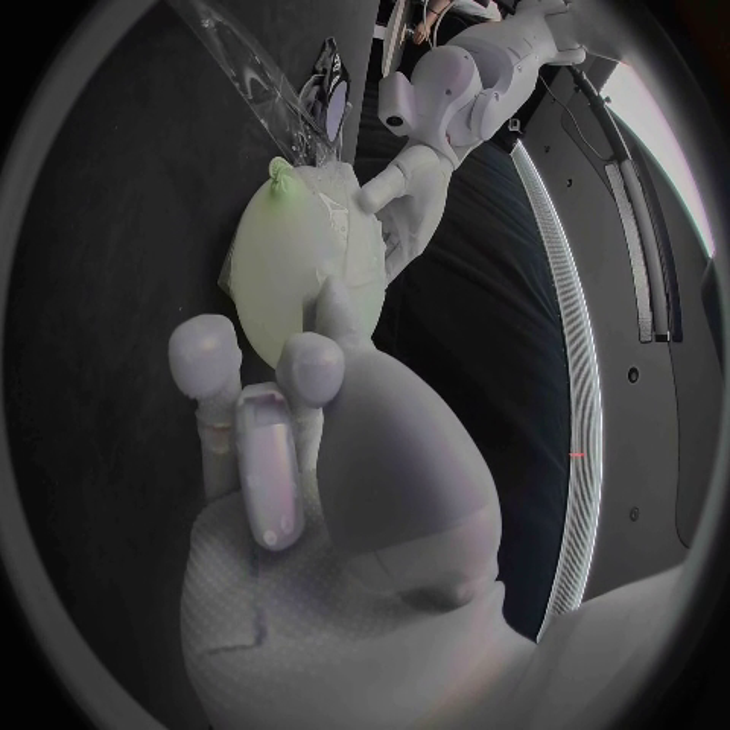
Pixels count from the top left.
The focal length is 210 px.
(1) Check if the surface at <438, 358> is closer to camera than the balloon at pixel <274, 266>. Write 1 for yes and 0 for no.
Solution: 0
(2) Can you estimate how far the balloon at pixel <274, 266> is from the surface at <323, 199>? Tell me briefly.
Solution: Estimated: 2.1 inches.
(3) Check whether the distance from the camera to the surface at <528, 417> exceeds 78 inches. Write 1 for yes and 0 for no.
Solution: 0
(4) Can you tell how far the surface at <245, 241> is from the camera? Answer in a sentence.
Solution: The depth is 5.0 inches.
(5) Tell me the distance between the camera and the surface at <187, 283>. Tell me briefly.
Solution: Around 4.5 inches.
